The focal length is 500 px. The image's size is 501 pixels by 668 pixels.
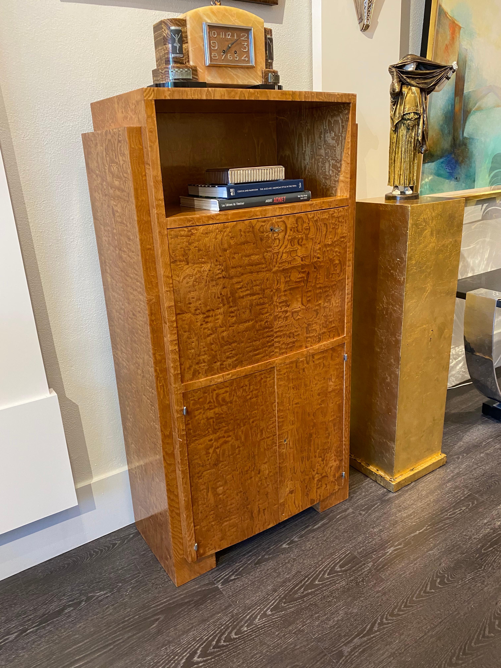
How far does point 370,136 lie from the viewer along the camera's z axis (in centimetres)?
217

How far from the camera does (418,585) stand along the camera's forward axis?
160cm

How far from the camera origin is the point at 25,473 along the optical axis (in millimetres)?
1593

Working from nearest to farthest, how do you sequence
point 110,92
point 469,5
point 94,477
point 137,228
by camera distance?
point 137,228
point 110,92
point 94,477
point 469,5

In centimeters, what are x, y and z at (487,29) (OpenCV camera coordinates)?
(116, -149, 245)

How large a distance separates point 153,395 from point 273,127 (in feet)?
3.56

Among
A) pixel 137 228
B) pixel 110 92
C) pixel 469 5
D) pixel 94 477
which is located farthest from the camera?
pixel 469 5

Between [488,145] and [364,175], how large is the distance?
0.97m

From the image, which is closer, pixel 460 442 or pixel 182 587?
pixel 182 587

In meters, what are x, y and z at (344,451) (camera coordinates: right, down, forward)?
(0.36, 0.45, 1.91)

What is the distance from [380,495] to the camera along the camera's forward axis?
2029 mm

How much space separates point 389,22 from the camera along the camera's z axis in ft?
6.90

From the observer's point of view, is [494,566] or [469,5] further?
[469,5]

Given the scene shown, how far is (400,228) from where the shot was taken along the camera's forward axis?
174 centimetres

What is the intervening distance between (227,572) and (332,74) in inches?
74.3

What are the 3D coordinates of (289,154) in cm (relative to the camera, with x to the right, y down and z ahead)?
(14, -66, 185)

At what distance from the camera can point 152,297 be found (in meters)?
1.35

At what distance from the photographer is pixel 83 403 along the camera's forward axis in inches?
69.9

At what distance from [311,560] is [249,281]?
990 millimetres

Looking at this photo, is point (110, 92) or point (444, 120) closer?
point (110, 92)

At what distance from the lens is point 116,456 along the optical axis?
1.89 meters

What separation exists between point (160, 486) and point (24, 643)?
0.59 m

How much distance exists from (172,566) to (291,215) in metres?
1.18
